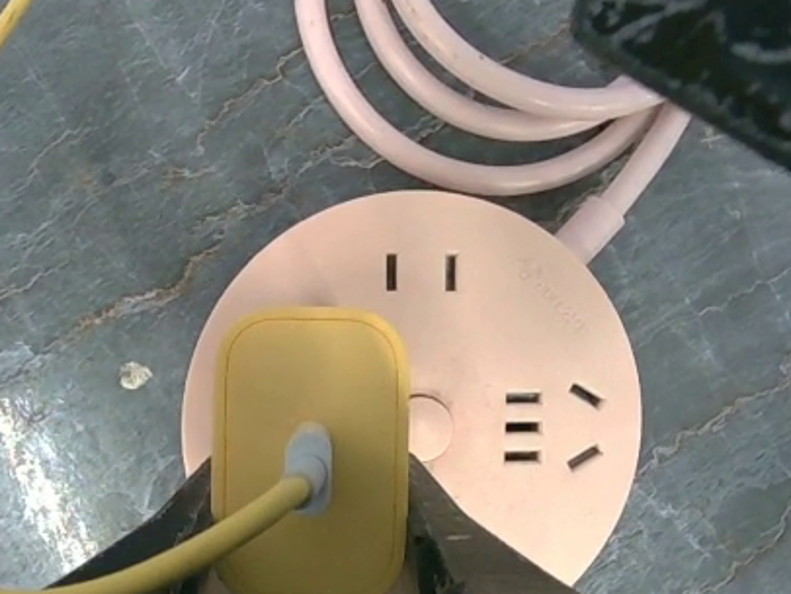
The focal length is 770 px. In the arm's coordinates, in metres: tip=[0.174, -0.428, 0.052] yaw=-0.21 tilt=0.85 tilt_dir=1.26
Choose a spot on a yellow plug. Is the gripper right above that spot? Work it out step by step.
Yellow plug: at (295, 368)
Where the gripper would land: (313, 475)
Error right in the image ~ -0.007 m
Error up in the image ~ 0.022 m
Image right, in the arm's axes = (cos(yaw), sin(yaw)) = (cos(-0.21), sin(-0.21)) = (0.978, -0.208)
Image up, in the arm's axes = (-sin(yaw), cos(yaw)) = (0.208, 0.978)
Move = error right * image right + error up * image up = -0.007 * (0.978, -0.208) + 0.022 * (0.208, 0.978) = (-0.002, 0.023) m
Goal = tip + move = (0.174, -0.428) + (-0.002, 0.023) = (0.172, -0.405) m
Length of the move = sqrt((-0.002)**2 + 0.023**2) = 0.023 m
Lined up (within 0.02 m)? 0.023 >= 0.02, so no
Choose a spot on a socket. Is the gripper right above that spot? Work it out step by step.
Socket: at (526, 381)
Where the gripper would land: (313, 475)
Error right in the image ~ 0.046 m
Error up in the image ~ 0.017 m
Image right, in the arm's axes = (cos(yaw), sin(yaw)) = (cos(-0.21), sin(-0.21)) = (0.978, -0.208)
Image up, in the arm's axes = (-sin(yaw), cos(yaw)) = (0.208, 0.978)
Move = error right * image right + error up * image up = 0.046 * (0.978, -0.208) + 0.017 * (0.208, 0.978) = (0.049, 0.007) m
Goal = tip + move = (0.174, -0.428) + (0.049, 0.007) = (0.223, -0.421) m
Length of the move = sqrt(0.049**2 + 0.007**2) = 0.049 m
Lined up (within 0.02 m)? 0.049 >= 0.02, so no
